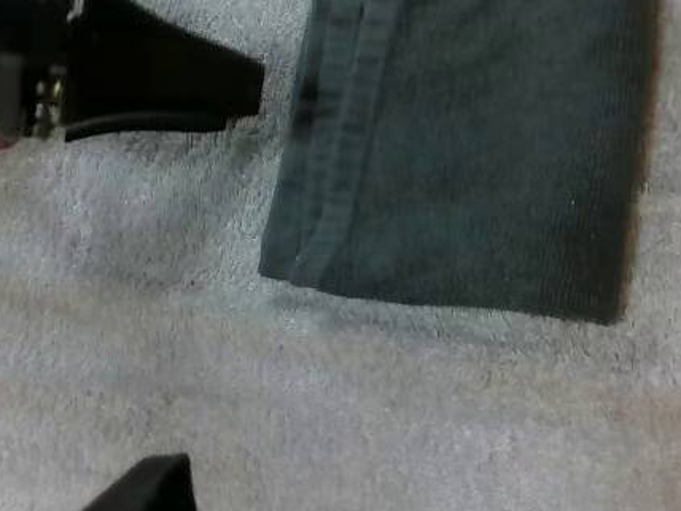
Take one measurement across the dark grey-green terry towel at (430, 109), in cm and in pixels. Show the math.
Real size ≈ 14.0 cm
Edge pixels: (295, 94), (642, 133)
Apparent size = √((642 - 295)² + (133 - 94)²) = 349 px
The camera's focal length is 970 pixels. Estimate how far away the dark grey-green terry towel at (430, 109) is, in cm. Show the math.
Distance = focal length · real size / apparent size = 970 · 14.0 / 349 = 38.9 cm
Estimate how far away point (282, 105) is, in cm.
41.1
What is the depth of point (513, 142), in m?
0.361
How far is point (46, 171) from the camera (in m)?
0.446
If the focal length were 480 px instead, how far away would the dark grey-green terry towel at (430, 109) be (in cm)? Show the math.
Distance = focal length · real size / apparent size = 480 · 14.0 / 349 = 19.3 cm
